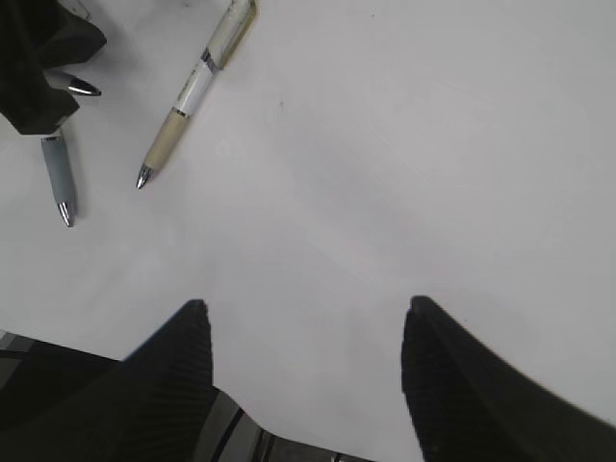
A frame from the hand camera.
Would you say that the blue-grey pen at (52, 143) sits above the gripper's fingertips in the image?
Yes.

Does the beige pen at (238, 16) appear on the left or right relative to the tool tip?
For the beige pen at (238, 16), it's left.

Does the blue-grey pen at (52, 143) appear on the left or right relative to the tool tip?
For the blue-grey pen at (52, 143), it's left.

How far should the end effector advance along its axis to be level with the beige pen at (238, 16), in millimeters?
204 mm in the pointing direction.

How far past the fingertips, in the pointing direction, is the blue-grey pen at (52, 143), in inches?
7.3 in from the fingertips.

